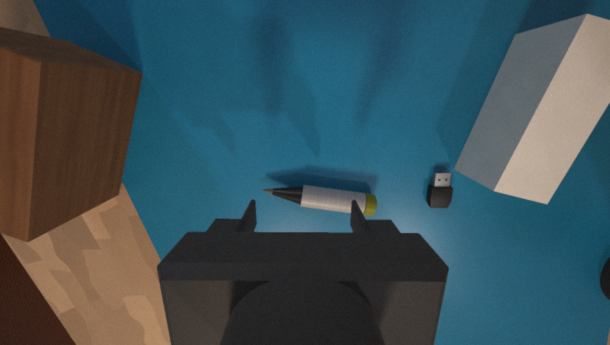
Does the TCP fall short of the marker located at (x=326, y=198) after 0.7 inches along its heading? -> yes
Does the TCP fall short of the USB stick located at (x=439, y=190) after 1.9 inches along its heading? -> no
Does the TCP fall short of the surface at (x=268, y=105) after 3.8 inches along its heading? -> no
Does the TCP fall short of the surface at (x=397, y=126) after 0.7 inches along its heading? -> yes
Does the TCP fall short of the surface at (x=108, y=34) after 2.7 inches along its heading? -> no
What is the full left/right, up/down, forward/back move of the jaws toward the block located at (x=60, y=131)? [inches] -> left 5.4 inches / up 2.2 inches / back 0.3 inches
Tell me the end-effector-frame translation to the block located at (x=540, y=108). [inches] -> right 5.3 inches / up 2.6 inches / back 0.2 inches
